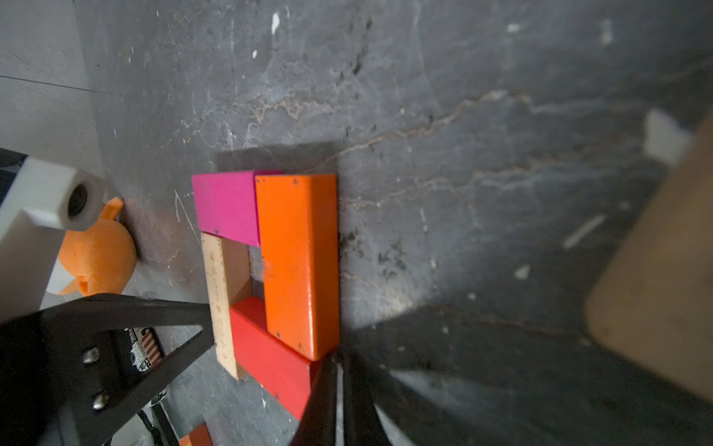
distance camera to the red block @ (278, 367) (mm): 105
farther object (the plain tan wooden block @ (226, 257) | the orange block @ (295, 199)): plain tan wooden block
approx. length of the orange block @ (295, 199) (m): 0.06
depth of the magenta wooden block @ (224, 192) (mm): 111
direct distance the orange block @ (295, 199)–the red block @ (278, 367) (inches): 3
